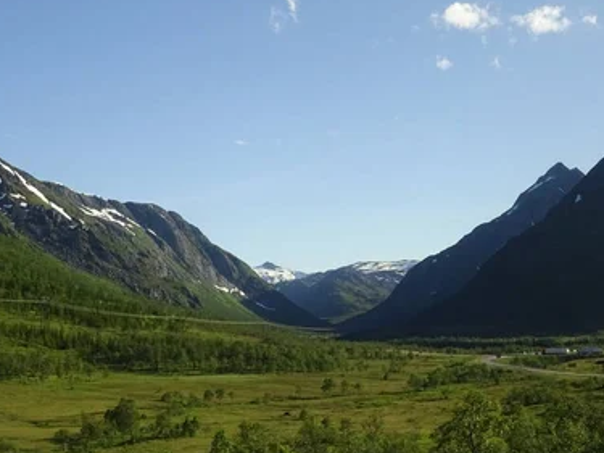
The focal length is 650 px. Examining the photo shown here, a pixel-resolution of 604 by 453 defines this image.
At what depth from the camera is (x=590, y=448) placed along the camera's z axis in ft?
188

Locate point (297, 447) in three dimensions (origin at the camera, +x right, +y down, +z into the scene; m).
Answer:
(-0.53, 26.22, 75.66)

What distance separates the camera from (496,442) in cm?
4902

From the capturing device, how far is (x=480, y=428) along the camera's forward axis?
150 ft

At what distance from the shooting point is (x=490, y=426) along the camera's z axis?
45776 mm

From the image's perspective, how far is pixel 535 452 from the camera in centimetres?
6089

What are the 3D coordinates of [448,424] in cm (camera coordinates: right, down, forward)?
(1098, 1490, 4745)

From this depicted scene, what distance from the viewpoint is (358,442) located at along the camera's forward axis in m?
65.9

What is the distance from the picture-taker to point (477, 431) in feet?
150

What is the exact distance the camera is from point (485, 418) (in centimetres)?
4546

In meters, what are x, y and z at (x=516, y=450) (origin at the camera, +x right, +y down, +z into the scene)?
(21.41, 22.46, 62.89)

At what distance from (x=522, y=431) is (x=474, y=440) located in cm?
2199

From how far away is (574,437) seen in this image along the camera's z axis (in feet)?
201
